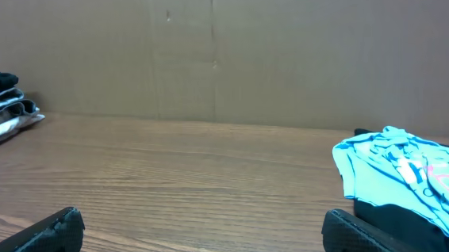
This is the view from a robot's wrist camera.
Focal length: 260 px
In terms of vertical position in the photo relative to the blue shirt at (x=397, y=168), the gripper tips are further down.
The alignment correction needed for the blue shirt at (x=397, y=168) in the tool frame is 31.5 cm right and 15.9 cm down.
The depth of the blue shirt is 41.2 cm.
